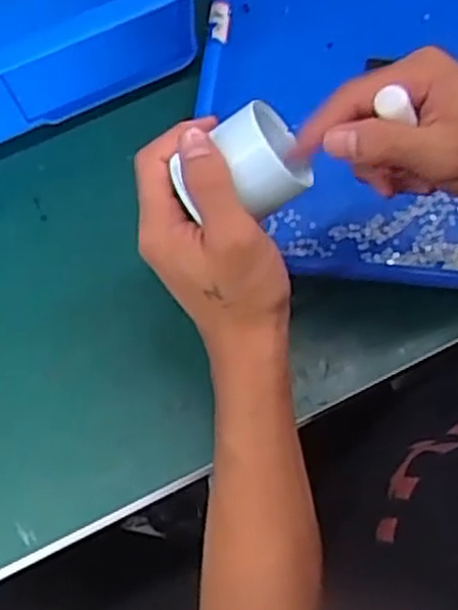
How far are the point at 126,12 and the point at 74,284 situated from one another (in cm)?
17.9

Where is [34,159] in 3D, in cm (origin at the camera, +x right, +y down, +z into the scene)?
(-13.6, -10.2, 55.6)

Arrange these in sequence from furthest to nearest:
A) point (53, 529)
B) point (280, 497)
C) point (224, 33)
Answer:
point (224, 33)
point (53, 529)
point (280, 497)

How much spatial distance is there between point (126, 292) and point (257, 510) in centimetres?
19.9

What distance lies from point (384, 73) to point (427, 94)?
0.077 ft

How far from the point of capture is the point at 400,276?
49.7 centimetres

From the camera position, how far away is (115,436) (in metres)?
0.49

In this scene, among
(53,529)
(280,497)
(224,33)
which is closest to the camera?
(280,497)

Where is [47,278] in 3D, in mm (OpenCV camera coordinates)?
(-123, -18, 540)

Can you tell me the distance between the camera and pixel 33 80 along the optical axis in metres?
0.53

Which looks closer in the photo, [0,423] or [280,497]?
[280,497]

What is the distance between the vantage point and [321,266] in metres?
0.50

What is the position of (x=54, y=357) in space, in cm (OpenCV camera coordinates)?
(-11.3, 3.4, 52.2)

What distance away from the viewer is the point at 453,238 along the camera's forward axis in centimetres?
51.8

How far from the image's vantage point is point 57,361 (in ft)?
1.71

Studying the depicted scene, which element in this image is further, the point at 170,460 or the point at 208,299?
the point at 170,460

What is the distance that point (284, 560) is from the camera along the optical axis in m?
0.38

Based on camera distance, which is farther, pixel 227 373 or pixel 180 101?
pixel 180 101

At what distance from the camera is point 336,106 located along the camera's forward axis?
0.38 meters

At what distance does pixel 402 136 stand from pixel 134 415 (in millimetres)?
242

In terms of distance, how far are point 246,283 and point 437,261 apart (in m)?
0.19

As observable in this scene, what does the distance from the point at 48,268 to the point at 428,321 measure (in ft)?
0.84

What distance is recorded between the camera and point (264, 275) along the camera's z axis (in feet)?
1.26
